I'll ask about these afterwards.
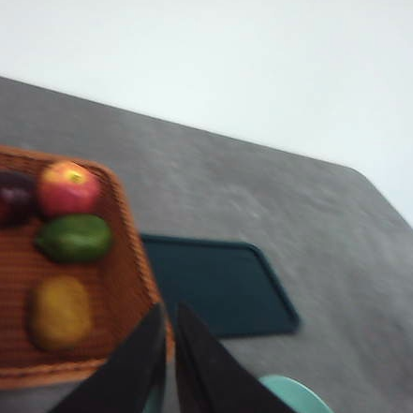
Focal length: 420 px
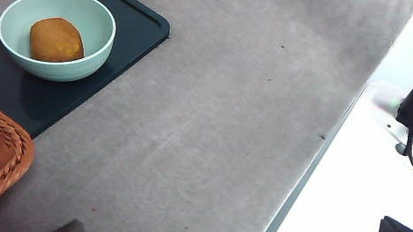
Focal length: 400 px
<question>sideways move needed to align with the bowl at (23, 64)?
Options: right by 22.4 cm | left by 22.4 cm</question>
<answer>left by 22.4 cm</answer>
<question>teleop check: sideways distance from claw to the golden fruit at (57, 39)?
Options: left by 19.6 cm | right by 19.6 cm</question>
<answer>left by 19.6 cm</answer>
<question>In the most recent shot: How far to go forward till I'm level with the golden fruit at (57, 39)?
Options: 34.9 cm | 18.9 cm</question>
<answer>34.9 cm</answer>
